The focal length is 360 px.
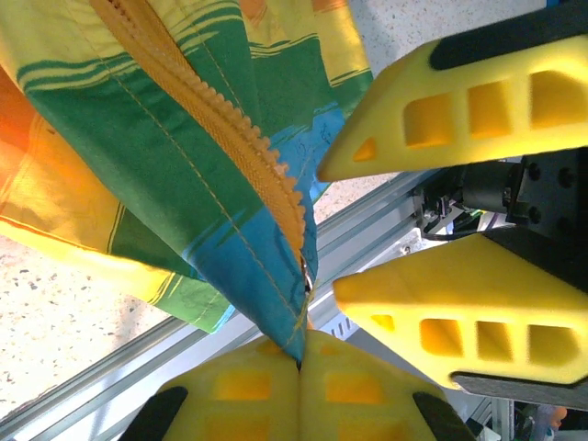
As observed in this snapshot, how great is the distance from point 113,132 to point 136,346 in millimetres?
227

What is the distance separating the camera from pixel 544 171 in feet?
0.39

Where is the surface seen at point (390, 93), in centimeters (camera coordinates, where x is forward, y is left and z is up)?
(7.7, -2.1, 2.7)

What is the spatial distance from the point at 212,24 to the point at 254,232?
0.234 feet

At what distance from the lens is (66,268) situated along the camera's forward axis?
22.0 centimetres

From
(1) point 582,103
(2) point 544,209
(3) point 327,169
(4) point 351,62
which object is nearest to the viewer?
(1) point 582,103

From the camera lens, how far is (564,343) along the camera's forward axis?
0.08 metres

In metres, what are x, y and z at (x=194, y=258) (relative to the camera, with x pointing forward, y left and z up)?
(0.076, 0.021, -0.008)

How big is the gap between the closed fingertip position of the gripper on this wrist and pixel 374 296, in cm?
2.5

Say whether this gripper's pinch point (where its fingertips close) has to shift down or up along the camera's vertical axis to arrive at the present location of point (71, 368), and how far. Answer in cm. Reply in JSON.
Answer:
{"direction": "down", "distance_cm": 6.4}

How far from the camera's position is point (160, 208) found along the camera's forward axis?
0.246ft

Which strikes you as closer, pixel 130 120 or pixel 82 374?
pixel 130 120

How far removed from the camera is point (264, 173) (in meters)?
0.09

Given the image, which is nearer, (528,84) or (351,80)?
(528,84)

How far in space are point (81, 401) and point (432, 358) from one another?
0.824ft

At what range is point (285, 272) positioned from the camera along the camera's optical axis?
82 mm

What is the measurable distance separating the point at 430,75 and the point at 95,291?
0.781ft

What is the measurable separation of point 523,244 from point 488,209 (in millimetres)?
356

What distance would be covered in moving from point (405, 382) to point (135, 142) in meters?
0.07

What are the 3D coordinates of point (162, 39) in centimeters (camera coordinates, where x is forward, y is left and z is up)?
(10.0, 3.7, 5.1)

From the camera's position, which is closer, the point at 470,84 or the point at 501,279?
the point at 470,84

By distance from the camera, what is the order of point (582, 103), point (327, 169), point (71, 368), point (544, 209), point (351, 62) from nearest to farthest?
point (582, 103), point (327, 169), point (544, 209), point (71, 368), point (351, 62)

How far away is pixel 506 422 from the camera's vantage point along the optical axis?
71.8 centimetres

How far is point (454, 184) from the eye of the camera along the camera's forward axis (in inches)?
17.58

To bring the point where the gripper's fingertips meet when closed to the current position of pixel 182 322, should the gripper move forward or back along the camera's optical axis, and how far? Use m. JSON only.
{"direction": "forward", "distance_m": 0.182}

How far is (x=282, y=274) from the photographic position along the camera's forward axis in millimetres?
82

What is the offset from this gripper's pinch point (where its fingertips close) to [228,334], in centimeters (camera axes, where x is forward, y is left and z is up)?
(20.9, 5.7, -6.3)
